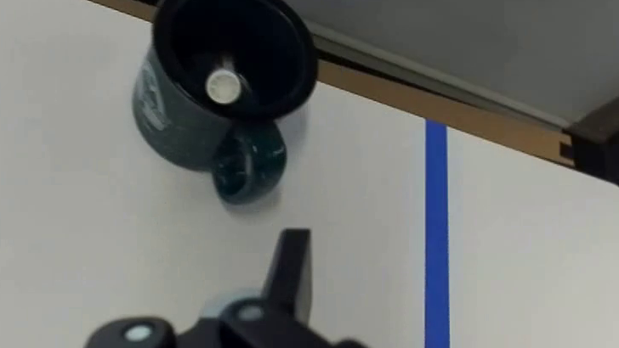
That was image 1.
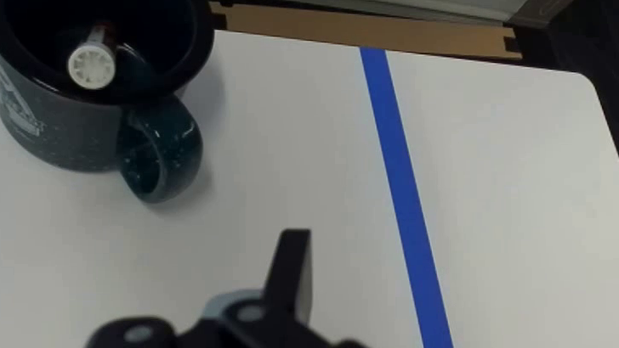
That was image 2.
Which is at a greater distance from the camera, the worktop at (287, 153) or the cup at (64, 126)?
the worktop
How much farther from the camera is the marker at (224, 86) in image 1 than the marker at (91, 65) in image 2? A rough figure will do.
8 centimeters
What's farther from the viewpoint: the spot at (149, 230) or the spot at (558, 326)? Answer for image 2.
the spot at (558, 326)
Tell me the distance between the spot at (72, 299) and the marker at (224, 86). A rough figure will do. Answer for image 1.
15 centimeters
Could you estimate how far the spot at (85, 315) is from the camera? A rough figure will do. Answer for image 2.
34 centimeters
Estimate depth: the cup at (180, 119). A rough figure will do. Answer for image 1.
38 centimeters
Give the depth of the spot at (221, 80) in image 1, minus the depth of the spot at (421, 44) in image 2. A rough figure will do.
-130 centimeters
